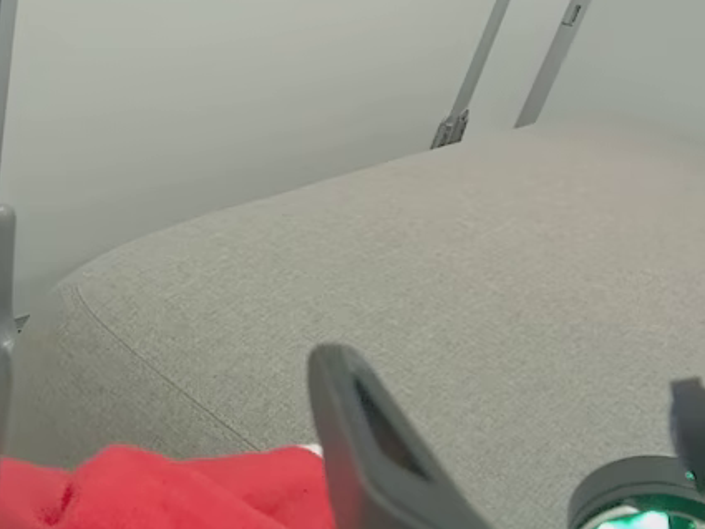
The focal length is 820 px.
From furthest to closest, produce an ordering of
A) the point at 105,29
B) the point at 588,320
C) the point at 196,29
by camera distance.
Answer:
the point at 196,29, the point at 105,29, the point at 588,320

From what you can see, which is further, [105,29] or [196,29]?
[196,29]

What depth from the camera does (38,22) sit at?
732 mm

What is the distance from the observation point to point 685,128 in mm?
1496

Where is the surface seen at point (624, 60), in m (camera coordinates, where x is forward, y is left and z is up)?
(1.528, -0.456, 0.350)

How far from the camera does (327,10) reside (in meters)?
1.13

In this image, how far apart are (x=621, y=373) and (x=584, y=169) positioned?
443mm

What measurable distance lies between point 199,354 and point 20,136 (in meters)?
0.41

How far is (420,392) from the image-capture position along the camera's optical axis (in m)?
0.51

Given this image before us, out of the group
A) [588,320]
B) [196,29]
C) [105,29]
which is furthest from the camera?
[196,29]

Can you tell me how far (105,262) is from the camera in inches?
23.18

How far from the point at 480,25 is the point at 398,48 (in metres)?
0.27

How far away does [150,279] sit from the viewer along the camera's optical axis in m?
0.56

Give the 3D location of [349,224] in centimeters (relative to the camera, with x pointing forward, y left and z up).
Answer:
(69.2, 0.5, 3.3)

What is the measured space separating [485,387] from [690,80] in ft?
3.65

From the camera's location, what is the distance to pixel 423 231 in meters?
0.70

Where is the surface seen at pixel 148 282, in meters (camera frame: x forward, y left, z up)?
(0.556, 0.142, -0.012)

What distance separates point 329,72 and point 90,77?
1.526 feet

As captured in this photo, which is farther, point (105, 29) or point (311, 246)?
point (105, 29)

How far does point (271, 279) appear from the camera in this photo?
57.9 cm

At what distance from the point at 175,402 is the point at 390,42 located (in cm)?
95.3

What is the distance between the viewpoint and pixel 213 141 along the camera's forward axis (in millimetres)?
1059
